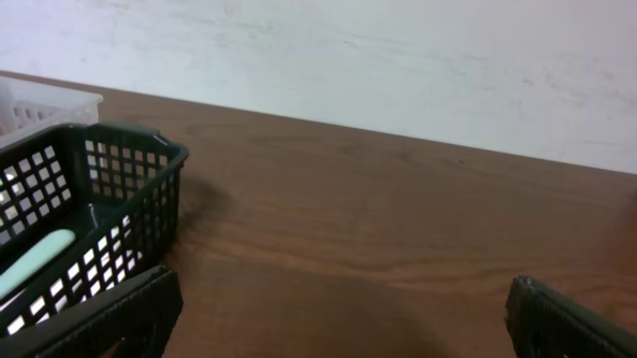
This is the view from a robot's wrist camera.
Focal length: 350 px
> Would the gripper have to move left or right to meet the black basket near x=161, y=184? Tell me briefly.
Pretty sure it's left.
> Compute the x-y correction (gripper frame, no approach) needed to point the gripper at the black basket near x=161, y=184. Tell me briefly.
Go 14.1 cm left and 5.1 cm down.
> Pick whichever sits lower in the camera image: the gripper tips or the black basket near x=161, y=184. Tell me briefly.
The gripper tips are lower in the camera image.
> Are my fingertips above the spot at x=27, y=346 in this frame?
Yes.
